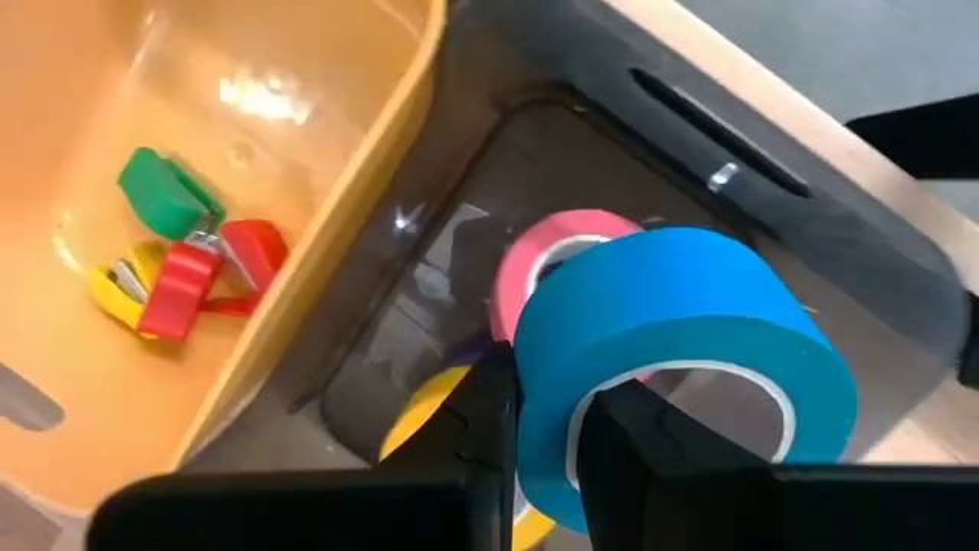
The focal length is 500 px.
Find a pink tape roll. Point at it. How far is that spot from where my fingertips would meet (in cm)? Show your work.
Where the fingertips would meet: pixel (546, 358), depth: about 10.9 cm
Pink tape roll: pixel (569, 231), depth: about 16.0 cm
Forward = object depth - fingertip depth = 16.0 - 10.9 = 5.1 cm
Right of the fingertips: about 1.2 cm
Down from the fingertips: about -3.2 cm
Total distance = sqrt(forward^2 + right^2 + down^2) = sqrt(5.1^2 + 1.2^2 + (-3.2)^2) = 6.1 cm
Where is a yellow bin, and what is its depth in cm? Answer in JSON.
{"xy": [273, 91], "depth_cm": 19.6}
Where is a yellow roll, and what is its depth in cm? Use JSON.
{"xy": [531, 525], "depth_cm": 16.3}
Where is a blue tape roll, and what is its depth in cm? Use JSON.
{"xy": [667, 299], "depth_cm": 7.7}
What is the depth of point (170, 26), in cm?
19.5
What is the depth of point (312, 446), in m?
0.226
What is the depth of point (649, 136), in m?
0.166
